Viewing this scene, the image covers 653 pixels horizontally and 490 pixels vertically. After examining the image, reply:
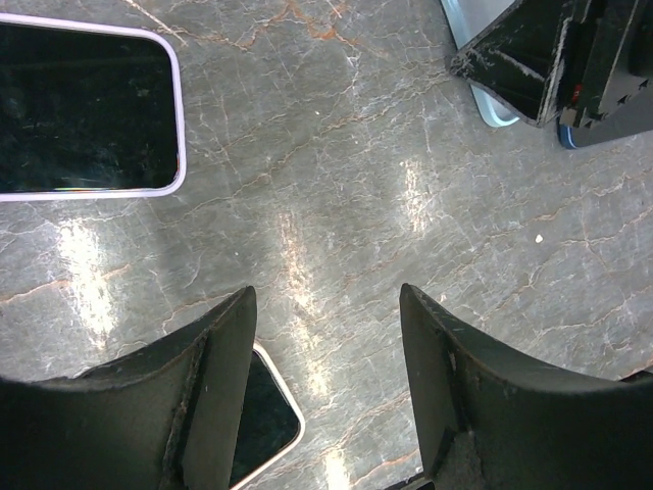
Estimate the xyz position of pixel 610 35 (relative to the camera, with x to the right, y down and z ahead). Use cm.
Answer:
(11.0, -8.4, 15.8)

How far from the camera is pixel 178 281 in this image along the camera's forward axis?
0.687ft

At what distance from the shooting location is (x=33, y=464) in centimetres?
4.4

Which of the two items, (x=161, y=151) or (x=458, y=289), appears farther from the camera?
(x=458, y=289)

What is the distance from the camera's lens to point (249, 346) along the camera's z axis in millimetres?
137

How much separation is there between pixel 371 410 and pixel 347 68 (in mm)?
216

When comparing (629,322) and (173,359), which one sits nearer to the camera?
(173,359)

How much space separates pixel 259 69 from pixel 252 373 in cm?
16.5

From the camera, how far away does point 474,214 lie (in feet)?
0.924

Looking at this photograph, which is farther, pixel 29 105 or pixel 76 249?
pixel 76 249

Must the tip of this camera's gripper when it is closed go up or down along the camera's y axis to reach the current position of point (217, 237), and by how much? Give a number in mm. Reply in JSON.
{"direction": "up", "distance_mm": 24}

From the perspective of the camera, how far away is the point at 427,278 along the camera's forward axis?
271 millimetres

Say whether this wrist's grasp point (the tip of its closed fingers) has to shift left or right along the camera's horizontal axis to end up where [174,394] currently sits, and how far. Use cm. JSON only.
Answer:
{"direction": "left", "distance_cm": 2.7}

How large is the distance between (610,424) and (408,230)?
22.2cm

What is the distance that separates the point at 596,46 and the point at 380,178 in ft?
0.406

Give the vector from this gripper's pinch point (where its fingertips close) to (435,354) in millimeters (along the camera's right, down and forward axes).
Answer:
(27, 8, -49)

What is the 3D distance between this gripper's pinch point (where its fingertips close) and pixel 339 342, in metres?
0.109

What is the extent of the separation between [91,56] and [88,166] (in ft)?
0.158

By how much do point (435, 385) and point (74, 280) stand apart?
0.176m

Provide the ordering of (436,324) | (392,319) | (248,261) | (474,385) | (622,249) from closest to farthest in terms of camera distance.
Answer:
1. (474,385)
2. (436,324)
3. (248,261)
4. (392,319)
5. (622,249)

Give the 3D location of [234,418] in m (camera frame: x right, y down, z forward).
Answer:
(-0.029, 0.050, 0.116)

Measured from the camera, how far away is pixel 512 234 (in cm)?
29.8

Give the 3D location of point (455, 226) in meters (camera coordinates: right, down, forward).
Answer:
(0.085, -0.014, 0.276)

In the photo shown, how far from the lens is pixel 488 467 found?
70mm

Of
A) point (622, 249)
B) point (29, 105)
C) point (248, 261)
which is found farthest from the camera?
point (622, 249)

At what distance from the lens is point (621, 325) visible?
361 mm

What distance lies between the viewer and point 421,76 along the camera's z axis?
0.834 feet
